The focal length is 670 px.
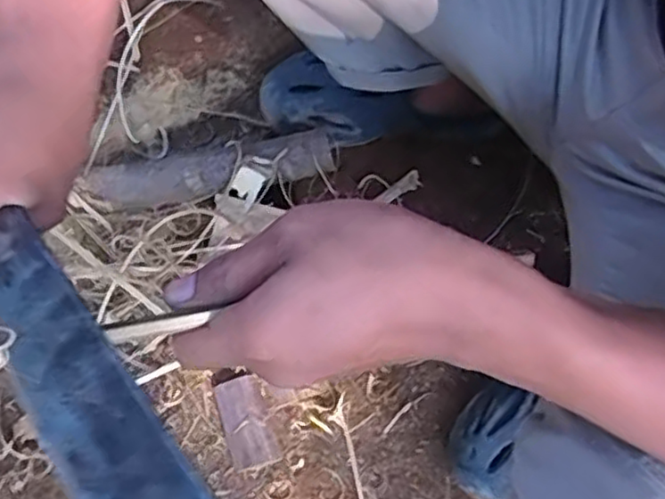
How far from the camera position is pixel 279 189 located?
68.5 cm

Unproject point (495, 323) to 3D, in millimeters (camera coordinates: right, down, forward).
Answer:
(63, 28, 259)

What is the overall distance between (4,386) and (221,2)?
480mm

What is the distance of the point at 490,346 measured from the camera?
0.264 metres

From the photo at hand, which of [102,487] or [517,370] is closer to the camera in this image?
[102,487]

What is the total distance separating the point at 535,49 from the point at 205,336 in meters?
0.336

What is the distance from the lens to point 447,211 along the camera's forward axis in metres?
0.729

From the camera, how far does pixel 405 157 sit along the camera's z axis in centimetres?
74.7

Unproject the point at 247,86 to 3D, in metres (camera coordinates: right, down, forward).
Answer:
(-0.095, -0.181, 0.752)

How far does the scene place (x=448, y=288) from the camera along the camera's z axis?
25.4cm

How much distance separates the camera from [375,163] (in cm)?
74.9

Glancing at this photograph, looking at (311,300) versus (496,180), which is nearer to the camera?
(311,300)

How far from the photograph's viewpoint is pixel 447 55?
50.1cm

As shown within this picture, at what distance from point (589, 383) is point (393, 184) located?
48.9cm

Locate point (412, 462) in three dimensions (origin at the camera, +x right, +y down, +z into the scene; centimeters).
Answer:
(8.2, 21.8, 69.0)

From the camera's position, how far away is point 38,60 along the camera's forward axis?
0.924 ft

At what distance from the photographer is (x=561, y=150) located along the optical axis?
0.510 meters

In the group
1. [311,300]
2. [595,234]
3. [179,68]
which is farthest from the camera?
[179,68]

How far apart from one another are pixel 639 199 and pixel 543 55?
121 millimetres

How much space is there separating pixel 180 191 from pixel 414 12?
1.044 feet

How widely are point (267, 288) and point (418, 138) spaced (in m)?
0.522

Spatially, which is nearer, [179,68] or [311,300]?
[311,300]

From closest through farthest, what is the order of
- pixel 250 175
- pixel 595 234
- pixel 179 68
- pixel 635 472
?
1. pixel 635 472
2. pixel 595 234
3. pixel 250 175
4. pixel 179 68
